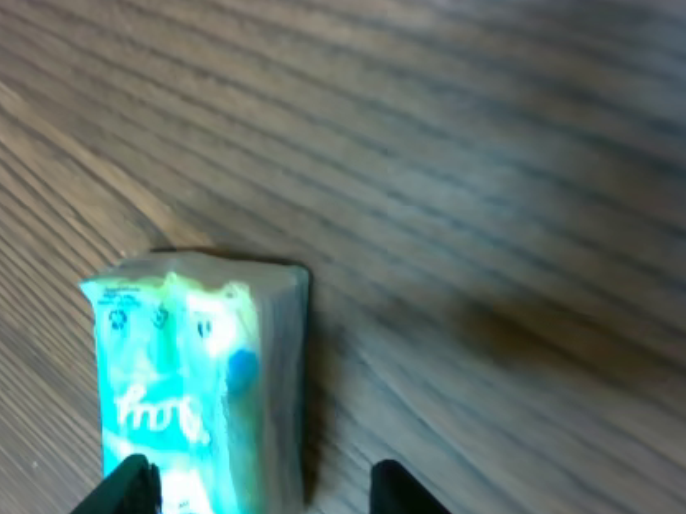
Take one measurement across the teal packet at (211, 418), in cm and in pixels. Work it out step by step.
Actual size ~ 4.8 cm
Endpoints: (99, 416), (302, 421)
Apparent size = sqrt((302 - 99)**2 + (421 - 416)**2) = 203 px
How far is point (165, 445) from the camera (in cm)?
11.9
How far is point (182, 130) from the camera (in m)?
0.135
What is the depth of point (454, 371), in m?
0.118
